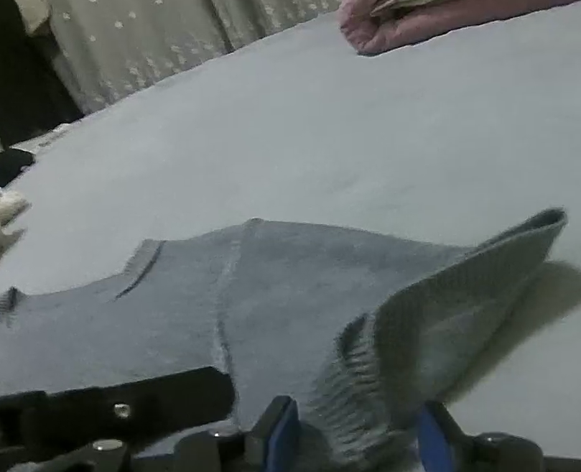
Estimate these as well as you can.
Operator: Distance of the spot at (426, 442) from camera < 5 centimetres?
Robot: Nope
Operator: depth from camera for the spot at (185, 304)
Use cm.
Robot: 28.3 centimetres
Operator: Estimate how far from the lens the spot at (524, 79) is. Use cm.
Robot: 37.2 centimetres
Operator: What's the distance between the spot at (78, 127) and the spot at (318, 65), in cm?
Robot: 92.5 centimetres
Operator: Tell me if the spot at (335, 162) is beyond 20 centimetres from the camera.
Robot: Yep
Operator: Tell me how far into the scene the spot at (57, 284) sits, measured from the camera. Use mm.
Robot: 426 millimetres
